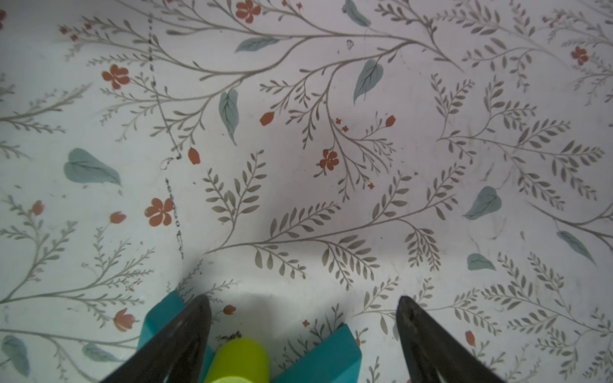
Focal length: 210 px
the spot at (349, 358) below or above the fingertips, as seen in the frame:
below
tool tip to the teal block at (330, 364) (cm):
4.7
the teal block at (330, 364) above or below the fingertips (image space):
below
